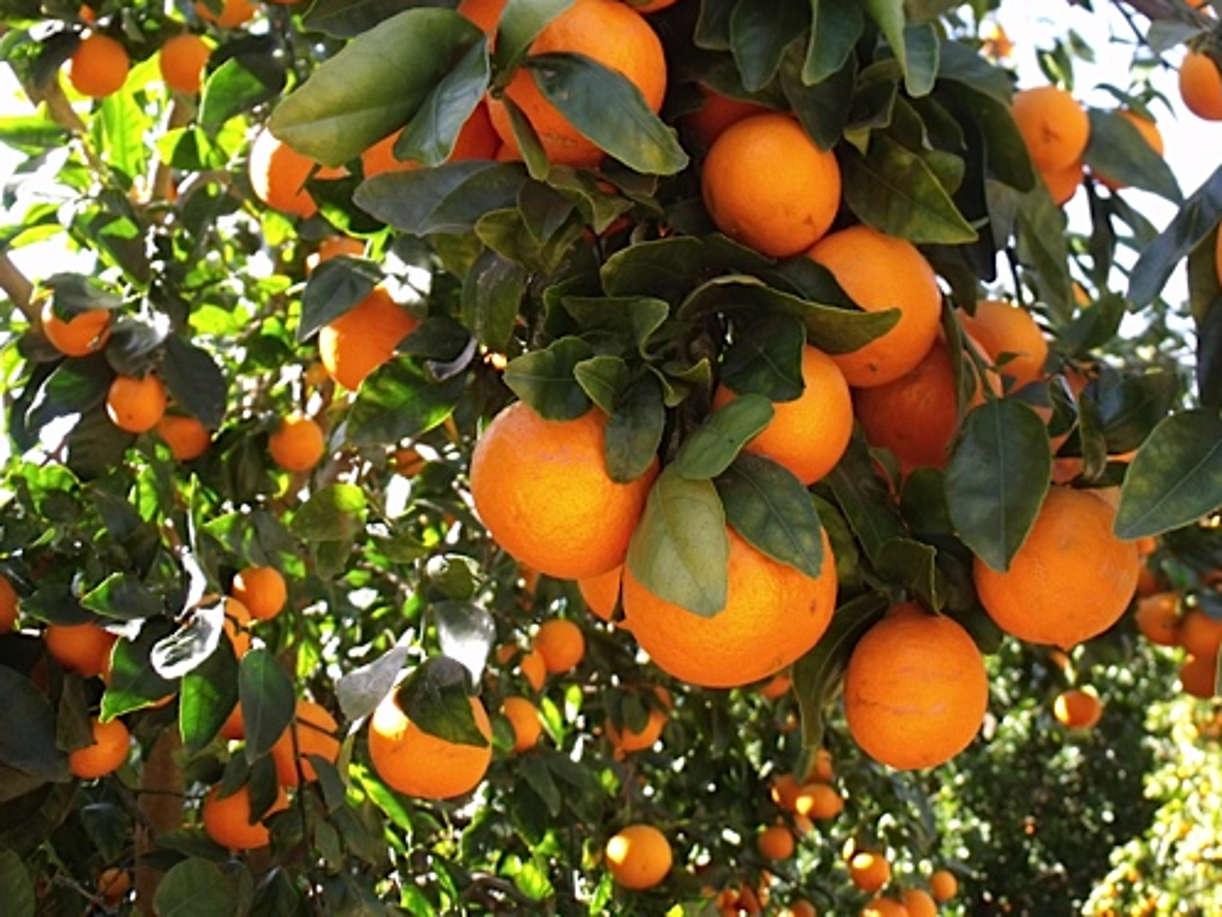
What depth does the camera see the orange @ (741, 623) at?
(A) 106.1 cm
(B) 50.8 cm
(C) 73.4 cm
(D) 35.2 cm
C
Looking at this photo, what's the depth of the green leaf @ (372, 84)?
(A) 128.9 cm
(B) 38.6 cm
(C) 235.5 cm
(D) 70.5 cm
D
Tell me the distance from the viewpoint to the spot at pixel (893, 711).
(A) 79.3 cm
(B) 22.1 cm
(C) 33.9 cm
(D) 51.8 cm
A
Camera-to-spot at pixel (520, 242) range?
(A) 39.3 cm
(B) 78.1 cm
B
Can you tell how far the spot at pixel (692, 276) is from the camera?
(A) 136.8 cm
(B) 237.6 cm
(C) 412.6 cm
(D) 78.8 cm
D
Looking at this photo, what's the depth of the spot at pixel (886, 151)?
(A) 145.9 cm
(B) 82.1 cm
B
